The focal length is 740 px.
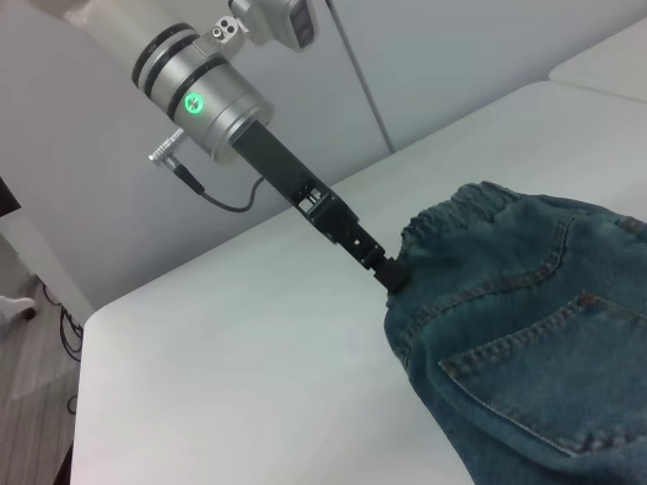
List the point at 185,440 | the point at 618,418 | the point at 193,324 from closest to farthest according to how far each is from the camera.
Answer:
the point at 618,418 < the point at 185,440 < the point at 193,324

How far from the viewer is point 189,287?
0.789 metres

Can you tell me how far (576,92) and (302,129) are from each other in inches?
11.69

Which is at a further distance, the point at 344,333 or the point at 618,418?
the point at 344,333

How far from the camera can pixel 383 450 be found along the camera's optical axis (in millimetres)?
450

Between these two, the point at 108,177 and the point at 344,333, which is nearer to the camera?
the point at 344,333

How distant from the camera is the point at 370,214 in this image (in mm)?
748

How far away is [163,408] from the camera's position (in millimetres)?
604

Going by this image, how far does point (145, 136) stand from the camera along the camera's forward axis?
2.599 feet

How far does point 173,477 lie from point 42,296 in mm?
2950

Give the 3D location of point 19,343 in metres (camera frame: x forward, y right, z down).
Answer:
(2.927, -1.163, 0.385)

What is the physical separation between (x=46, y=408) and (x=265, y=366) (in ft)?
6.589

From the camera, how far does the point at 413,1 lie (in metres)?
0.793

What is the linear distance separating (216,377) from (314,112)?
0.337 meters

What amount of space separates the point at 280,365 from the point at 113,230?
340 mm

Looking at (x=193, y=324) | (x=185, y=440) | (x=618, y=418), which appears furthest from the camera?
(x=193, y=324)

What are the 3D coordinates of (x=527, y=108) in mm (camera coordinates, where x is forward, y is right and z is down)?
(804, 222, -146)

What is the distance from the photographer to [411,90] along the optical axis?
2.744 feet

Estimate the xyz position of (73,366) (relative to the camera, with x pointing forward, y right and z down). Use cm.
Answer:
(254.1, -83.4, 41.3)

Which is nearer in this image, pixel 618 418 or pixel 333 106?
pixel 618 418

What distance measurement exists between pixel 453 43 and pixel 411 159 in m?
0.138

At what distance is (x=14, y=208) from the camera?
1.591 m

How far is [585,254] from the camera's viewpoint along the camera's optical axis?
1.593 feet
